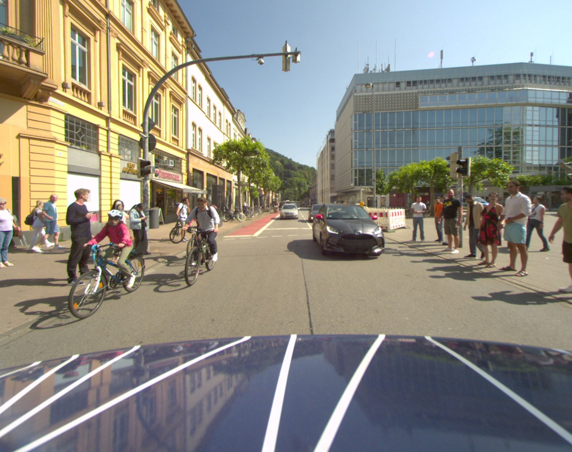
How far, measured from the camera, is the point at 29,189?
9377mm

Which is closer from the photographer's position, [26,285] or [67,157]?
[26,285]

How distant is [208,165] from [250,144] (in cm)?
705

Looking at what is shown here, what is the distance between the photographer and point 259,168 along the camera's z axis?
23.9 metres

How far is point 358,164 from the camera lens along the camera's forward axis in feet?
188

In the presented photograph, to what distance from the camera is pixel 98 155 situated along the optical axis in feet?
40.0

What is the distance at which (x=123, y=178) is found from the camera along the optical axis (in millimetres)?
13975

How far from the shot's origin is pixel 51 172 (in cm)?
978

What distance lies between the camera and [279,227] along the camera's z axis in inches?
689

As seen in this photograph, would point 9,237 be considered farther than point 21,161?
No

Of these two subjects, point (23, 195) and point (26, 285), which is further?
point (23, 195)

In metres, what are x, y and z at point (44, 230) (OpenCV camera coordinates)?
(-7.29, 0.12, 8.20)

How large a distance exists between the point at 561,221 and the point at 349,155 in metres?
60.6

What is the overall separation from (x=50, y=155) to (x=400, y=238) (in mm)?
14375

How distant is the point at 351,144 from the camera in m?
60.0

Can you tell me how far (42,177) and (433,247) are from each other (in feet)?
46.7

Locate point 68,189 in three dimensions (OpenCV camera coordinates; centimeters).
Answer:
(-885, -153, 1091)

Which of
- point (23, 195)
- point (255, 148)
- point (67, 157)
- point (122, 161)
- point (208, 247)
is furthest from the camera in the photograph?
point (255, 148)

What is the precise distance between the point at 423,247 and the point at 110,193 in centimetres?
1422

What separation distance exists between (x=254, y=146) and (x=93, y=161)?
40.2 ft

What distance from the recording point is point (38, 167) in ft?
31.1

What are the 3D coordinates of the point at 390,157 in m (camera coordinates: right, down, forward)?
(23.44, -15.26, 56.54)

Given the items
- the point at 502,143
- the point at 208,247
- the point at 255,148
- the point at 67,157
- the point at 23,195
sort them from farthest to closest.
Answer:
the point at 502,143
the point at 255,148
the point at 67,157
the point at 23,195
the point at 208,247
